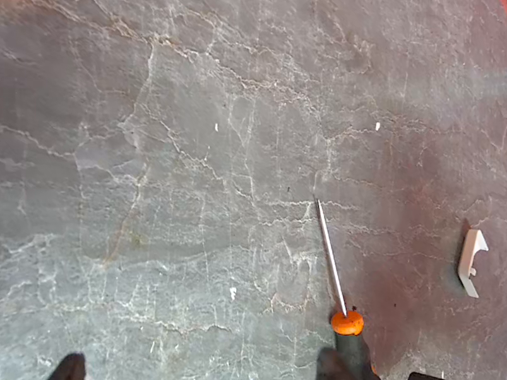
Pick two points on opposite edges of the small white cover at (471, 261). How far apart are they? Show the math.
Physical size ~ 5.9 cm
Edges: (465, 291), (478, 230)
Size in pixels = sqrt((478 - 465)**2 + (291 - 230)**2) = 62 px
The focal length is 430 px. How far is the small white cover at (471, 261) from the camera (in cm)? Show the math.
Depth = focal length * physical size / size in pixels = 430 * 5.9 / 62 = 40.9 cm
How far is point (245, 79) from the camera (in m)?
0.234
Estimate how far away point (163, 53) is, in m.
0.198
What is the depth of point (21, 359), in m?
0.151
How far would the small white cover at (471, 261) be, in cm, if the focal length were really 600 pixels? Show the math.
Depth = focal length * physical size / size in pixels = 600 * 5.9 / 62 = 57.1 cm
